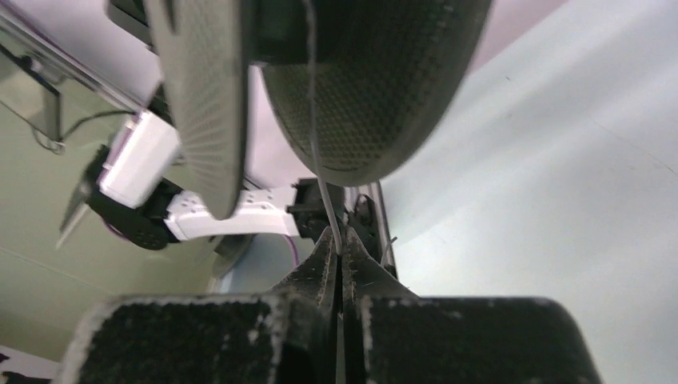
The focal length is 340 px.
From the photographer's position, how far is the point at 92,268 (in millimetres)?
953

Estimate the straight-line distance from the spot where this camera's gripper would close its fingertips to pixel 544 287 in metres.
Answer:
0.28

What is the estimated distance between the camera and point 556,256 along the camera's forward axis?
0.34 meters

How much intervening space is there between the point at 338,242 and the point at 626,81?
0.47 metres

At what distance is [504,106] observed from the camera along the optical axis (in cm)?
52.5

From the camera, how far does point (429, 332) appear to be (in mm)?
32

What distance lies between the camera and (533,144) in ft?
1.46

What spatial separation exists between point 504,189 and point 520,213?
46 millimetres

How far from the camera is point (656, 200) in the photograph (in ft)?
1.02

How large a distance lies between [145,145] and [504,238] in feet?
1.44

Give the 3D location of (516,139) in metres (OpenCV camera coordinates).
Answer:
(0.240, -0.074, 0.471)

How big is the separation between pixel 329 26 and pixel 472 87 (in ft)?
1.77

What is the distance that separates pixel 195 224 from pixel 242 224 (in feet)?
0.23

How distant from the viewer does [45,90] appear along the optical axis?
0.56 meters

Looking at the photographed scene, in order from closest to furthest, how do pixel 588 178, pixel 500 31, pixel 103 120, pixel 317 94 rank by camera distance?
1. pixel 317 94
2. pixel 588 178
3. pixel 500 31
4. pixel 103 120

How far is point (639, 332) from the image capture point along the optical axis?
26.7 cm

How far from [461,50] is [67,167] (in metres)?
1.00

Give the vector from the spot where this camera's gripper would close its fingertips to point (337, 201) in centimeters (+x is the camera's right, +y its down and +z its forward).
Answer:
(-0.6, -0.6, 33.6)

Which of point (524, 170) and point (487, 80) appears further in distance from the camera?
point (487, 80)

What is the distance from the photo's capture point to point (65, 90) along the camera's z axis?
707mm

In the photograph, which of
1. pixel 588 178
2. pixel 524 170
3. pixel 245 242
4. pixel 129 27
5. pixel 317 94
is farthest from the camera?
pixel 245 242

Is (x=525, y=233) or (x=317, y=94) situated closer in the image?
(x=317, y=94)

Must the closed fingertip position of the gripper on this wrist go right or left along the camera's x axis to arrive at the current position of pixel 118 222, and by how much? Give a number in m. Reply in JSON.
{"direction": "left", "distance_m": 0.316}

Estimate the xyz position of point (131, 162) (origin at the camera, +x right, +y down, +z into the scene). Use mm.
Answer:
(-264, -40, 428)

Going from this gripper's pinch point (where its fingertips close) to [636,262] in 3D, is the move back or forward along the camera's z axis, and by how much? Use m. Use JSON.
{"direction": "forward", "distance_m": 0.144}

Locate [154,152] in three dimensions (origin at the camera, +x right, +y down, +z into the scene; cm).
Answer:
(-22.8, -5.0, 41.6)

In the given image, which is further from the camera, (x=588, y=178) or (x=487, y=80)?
(x=487, y=80)
